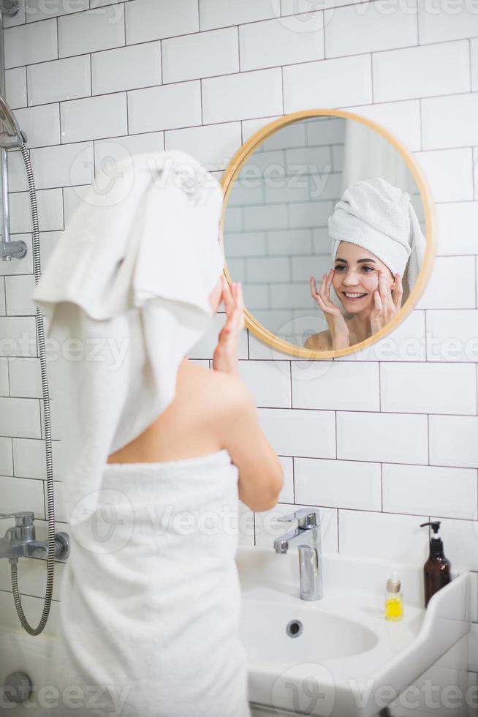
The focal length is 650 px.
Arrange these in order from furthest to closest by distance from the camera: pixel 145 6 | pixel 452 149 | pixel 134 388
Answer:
1. pixel 145 6
2. pixel 452 149
3. pixel 134 388

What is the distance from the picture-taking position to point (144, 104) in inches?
61.3

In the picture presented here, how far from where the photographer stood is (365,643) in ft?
4.16

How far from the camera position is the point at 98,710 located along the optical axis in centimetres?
96

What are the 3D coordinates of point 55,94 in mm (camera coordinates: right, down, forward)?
(-464, -668, 1658)

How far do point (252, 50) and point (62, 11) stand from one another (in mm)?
543

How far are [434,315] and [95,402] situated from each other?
0.74 metres

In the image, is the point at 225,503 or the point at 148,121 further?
the point at 148,121

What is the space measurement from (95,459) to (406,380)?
2.33 ft

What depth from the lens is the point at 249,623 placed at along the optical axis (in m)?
1.38

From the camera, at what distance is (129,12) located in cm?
157

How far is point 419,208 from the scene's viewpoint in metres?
1.31

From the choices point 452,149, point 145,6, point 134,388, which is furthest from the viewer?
point 145,6

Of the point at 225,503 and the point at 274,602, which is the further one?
the point at 274,602

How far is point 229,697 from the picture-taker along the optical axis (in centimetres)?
98

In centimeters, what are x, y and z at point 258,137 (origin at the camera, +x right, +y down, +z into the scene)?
(4, -48, 142)

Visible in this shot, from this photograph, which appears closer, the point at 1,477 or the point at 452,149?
the point at 452,149

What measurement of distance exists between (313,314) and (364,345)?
0.13m

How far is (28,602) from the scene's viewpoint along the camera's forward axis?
176cm

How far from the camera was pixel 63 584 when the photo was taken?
3.43 feet

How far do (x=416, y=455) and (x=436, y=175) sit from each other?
0.57 meters

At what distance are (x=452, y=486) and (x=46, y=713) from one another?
3.10ft

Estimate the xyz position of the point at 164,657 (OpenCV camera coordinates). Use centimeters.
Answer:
(-11, 43, 93)
